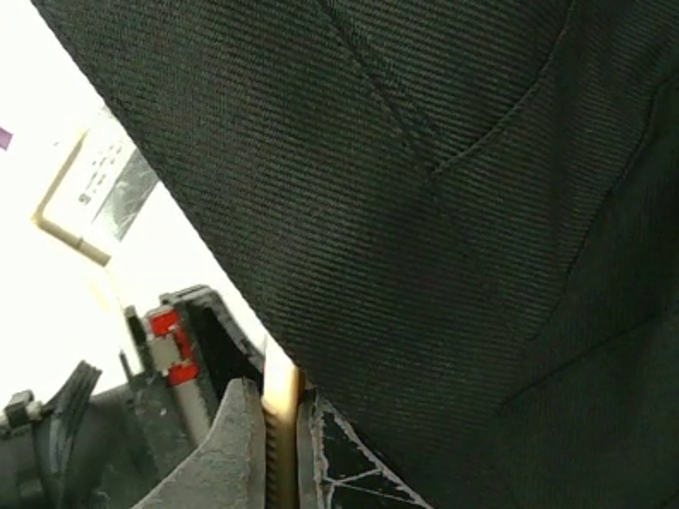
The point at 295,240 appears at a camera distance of 11.9 cm.
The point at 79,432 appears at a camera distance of 20.7 cm.
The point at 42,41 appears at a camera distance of 42.0 cm.
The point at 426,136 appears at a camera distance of 12.3 cm.
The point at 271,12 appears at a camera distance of 11.3 cm.
